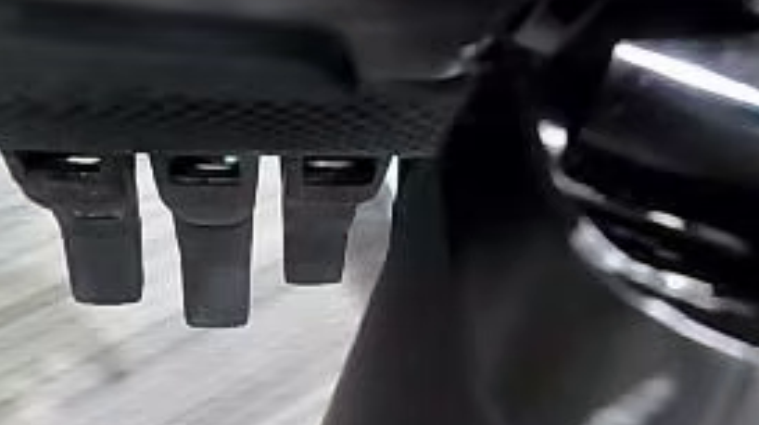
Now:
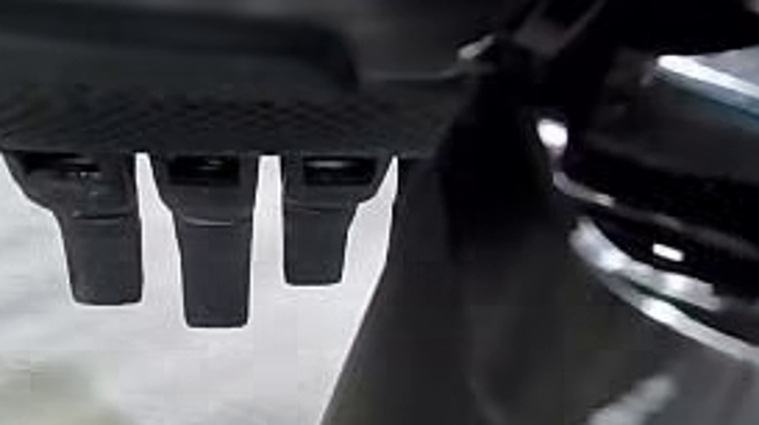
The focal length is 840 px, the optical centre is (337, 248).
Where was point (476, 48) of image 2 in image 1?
on the gripper
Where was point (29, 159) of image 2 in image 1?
on the gripper
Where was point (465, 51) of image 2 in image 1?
on the gripper
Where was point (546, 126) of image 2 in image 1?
moved
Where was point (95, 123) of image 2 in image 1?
on the gripper
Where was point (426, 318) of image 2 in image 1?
on the gripper
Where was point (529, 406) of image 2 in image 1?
on the gripper
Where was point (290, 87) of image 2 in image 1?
on the gripper
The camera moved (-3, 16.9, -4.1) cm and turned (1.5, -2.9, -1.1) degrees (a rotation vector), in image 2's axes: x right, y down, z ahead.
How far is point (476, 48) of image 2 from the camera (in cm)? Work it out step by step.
In image 1: it moves with the camera, so can't triangulate
Depth ≈ 6.9 cm
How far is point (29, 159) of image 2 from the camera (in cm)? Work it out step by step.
In image 1: it moves with the camera, so can't triangulate
Depth ≈ 11.4 cm
